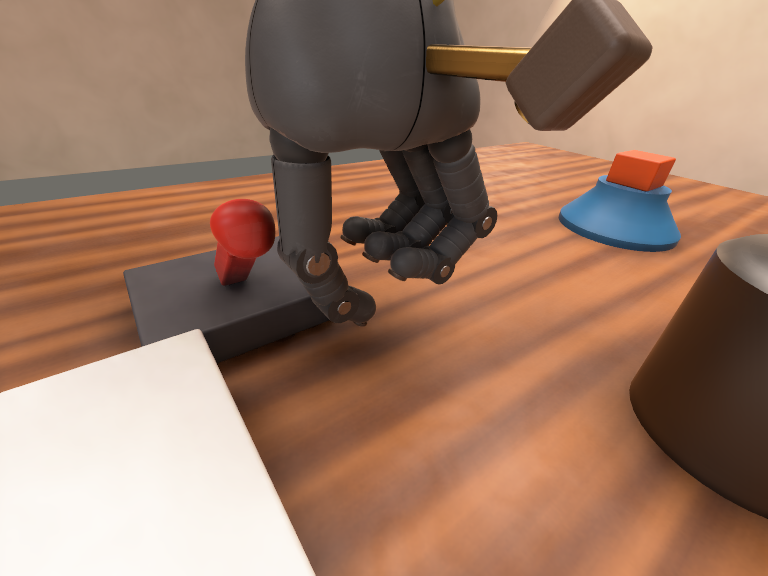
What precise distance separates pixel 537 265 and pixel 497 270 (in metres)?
0.042

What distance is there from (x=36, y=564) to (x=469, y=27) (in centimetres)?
336.3

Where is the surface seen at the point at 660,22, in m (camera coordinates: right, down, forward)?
(1.423, -1.366, 1.806)

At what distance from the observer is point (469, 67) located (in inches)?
3.98

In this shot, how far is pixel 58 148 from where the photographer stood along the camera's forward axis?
9.375ft

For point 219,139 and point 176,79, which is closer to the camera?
point 176,79

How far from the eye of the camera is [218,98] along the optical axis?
10.997 ft

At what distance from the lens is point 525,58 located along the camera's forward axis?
8.7 centimetres

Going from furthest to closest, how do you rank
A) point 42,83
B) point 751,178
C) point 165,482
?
point 42,83
point 751,178
point 165,482

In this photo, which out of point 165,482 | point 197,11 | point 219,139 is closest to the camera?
point 165,482

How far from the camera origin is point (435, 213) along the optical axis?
0.197 metres

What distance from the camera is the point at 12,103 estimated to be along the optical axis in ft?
8.530

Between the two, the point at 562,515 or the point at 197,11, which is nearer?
the point at 562,515

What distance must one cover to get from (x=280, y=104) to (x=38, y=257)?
0.295 meters

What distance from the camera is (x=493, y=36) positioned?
99.55 inches

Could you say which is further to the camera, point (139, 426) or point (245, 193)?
point (245, 193)

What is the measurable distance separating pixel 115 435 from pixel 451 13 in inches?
6.95

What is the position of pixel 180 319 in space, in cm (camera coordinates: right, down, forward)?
(-10.9, 1.7, 18.7)

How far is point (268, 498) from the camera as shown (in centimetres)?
10.1

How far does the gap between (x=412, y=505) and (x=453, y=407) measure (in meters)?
0.054

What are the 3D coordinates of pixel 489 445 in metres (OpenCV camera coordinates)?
(0.049, 0.073, 0.163)

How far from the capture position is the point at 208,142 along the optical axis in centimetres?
347.3

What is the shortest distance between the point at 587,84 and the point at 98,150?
157.99 inches
